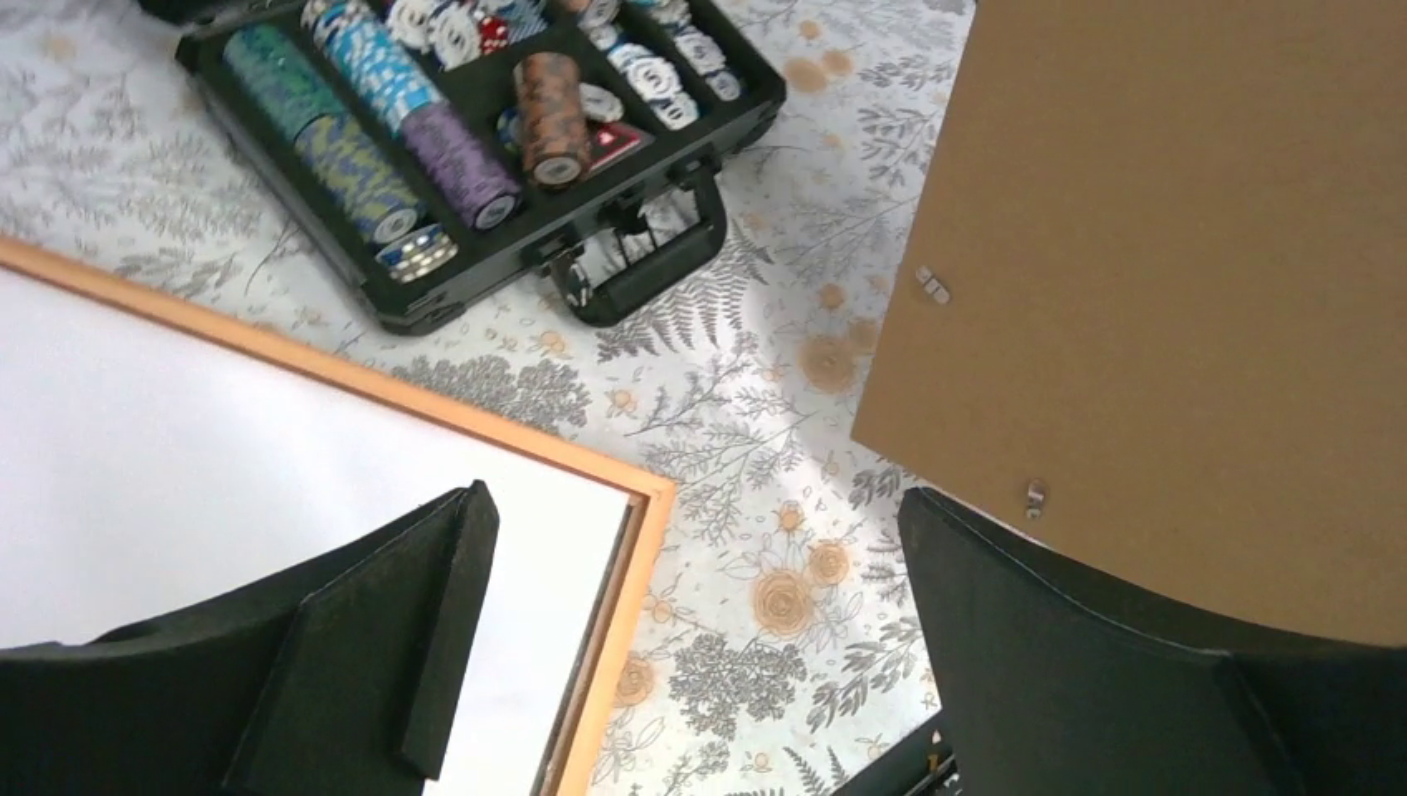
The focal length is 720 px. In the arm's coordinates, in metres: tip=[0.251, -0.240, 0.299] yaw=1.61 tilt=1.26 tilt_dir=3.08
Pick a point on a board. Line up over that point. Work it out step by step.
Board: at (218, 451)
Where the gripper would land: (549, 615)
Error right in the picture ≈ -0.183 m
Error up in the picture ≈ 0.078 m
Picture right, in the arm's axes = (cos(yaw), sin(yaw)) = (cos(1.61), sin(1.61)) = (-0.039, 0.999)
Picture up, in the arm's axes = (-sin(yaw), cos(yaw)) = (-0.999, -0.039)
Move = error right · picture right + error up · picture up = -0.183 · (-0.039, 0.999) + 0.078 · (-0.999, -0.039) = (-0.071, -0.186) m
New position = tip + move = (0.251, -0.240) + (-0.071, -0.186) = (0.180, -0.426) m
Distance to move = √((-0.071)² + (-0.186)²) = 0.199 m
Lined up before moving (within 0.02 m)? 0.199 ≥ 0.02, so no
